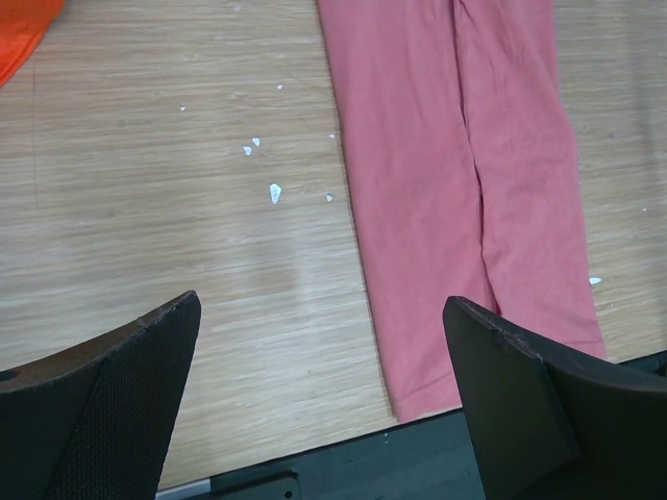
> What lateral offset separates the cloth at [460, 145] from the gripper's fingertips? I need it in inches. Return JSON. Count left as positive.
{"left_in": -4.9}
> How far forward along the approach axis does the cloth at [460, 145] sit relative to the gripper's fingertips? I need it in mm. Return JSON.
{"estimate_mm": 245}
